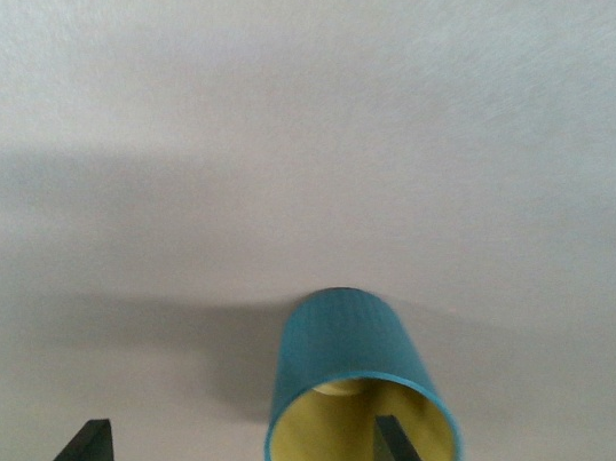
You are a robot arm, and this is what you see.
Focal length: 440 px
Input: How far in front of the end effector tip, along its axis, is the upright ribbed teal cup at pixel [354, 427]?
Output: 0.070 m ahead.
